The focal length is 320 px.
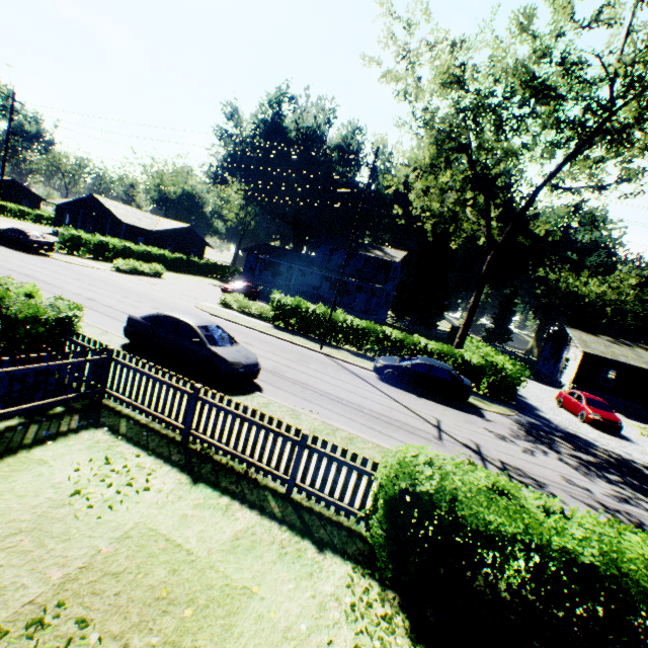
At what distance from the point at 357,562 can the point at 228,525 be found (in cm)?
211

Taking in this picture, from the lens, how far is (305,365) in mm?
15586

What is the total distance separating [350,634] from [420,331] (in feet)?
200

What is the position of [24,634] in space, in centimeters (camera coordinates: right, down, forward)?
(-291, 302, 315)

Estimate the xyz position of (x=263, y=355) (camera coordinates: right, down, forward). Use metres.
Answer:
(-2.81, 1.49, 15.13)

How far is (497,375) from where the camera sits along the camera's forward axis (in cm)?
1986

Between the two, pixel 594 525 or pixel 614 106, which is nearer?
pixel 594 525

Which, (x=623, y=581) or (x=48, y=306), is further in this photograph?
(x=48, y=306)

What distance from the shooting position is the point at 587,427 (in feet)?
63.5

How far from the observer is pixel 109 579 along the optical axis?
3842 millimetres

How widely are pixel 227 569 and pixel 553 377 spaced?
4149 cm

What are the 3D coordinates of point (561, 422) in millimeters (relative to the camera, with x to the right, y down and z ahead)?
(13717, 5703, 18719)

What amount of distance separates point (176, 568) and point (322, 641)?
201cm

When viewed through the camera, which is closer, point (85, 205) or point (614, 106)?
point (614, 106)

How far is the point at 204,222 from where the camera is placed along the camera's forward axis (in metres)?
79.4

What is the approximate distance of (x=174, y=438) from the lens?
272 inches

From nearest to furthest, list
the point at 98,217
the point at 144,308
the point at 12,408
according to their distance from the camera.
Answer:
the point at 12,408 → the point at 144,308 → the point at 98,217

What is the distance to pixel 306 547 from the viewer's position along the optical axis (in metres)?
5.09

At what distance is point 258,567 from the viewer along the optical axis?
4527 mm

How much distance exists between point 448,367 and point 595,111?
13900 millimetres

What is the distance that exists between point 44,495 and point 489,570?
23.5ft

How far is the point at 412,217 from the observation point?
5825 cm

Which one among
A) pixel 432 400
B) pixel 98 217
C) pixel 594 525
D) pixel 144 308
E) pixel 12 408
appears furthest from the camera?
pixel 98 217
